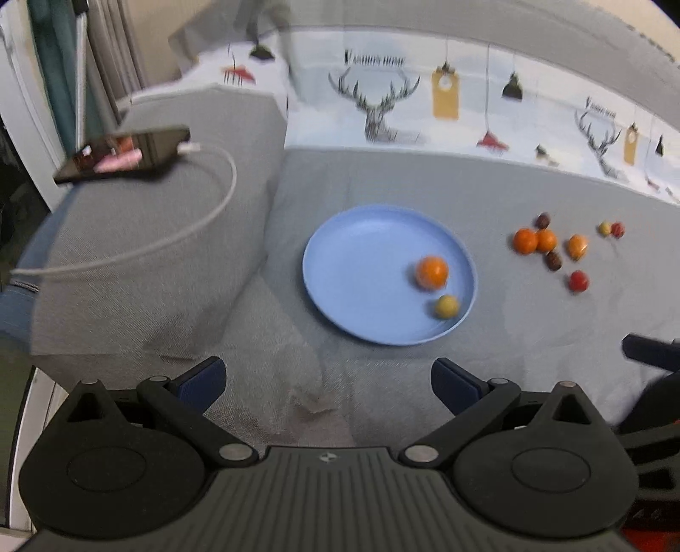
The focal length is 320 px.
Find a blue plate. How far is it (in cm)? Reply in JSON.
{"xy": [366, 272], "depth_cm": 36.0}
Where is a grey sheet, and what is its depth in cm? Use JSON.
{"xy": [425, 178], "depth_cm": 48.6}
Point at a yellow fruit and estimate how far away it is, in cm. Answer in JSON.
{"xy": [446, 307], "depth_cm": 31.3}
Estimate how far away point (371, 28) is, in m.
0.47
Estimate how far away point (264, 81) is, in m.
0.45
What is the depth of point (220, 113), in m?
0.34
